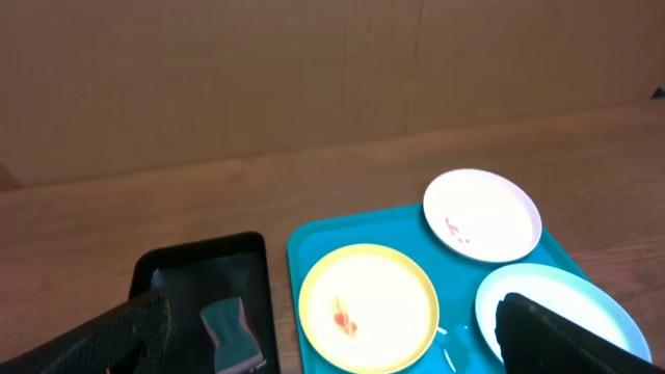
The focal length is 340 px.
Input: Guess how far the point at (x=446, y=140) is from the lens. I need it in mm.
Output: 753 millimeters
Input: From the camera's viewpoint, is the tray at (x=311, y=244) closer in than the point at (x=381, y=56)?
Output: yes
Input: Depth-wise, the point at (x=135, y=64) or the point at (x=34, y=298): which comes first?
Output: the point at (x=34, y=298)
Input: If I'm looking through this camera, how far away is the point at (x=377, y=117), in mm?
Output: 735 millimeters
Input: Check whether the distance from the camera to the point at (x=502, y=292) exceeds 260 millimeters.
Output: yes
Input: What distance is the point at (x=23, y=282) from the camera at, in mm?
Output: 511 millimeters
